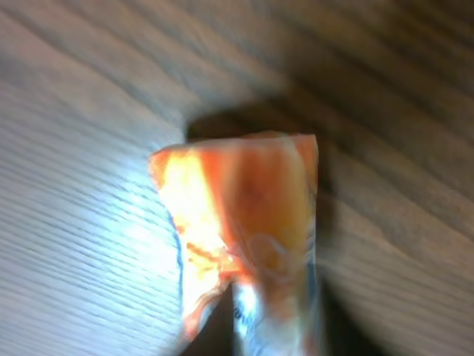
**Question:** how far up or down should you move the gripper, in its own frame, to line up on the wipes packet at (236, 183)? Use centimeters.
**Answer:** Go 2.8 cm up.

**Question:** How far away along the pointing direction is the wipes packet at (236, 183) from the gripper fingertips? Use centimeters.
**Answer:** Around 1.7 cm forward.

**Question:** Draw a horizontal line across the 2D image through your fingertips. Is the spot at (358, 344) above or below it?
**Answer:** In the 2D image, the spot at (358, 344) is below the fingertips.

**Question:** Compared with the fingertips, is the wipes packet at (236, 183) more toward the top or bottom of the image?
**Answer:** The wipes packet at (236, 183) is nearer the top of the image than the fingertips.

